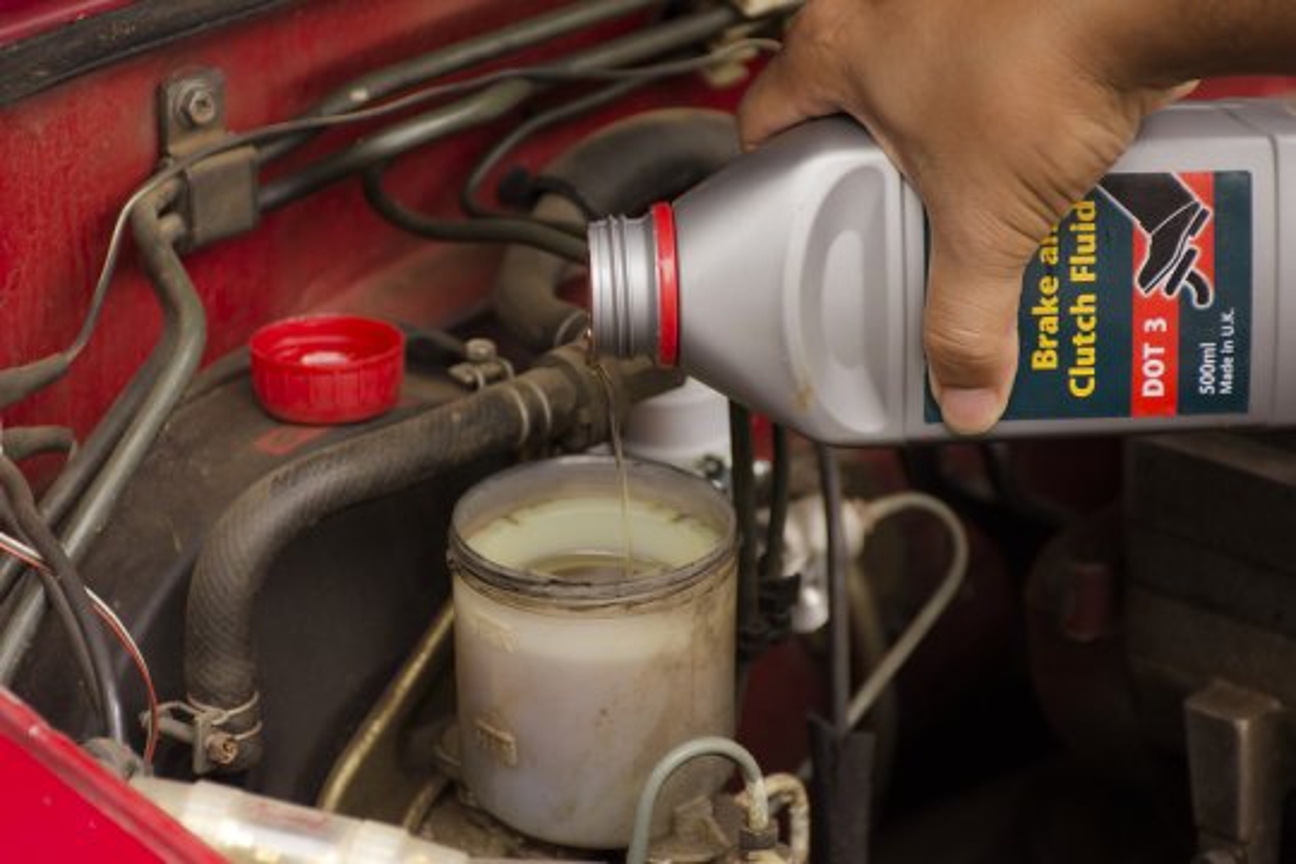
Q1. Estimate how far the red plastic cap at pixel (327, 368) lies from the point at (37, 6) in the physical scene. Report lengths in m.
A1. approx. 0.117 metres

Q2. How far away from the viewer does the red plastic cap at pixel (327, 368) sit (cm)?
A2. approx. 77.2 centimetres

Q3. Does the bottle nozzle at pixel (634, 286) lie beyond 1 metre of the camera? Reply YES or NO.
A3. NO

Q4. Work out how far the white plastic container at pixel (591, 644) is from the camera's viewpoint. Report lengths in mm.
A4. approx. 726 millimetres

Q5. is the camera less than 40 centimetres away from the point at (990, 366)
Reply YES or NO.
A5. NO

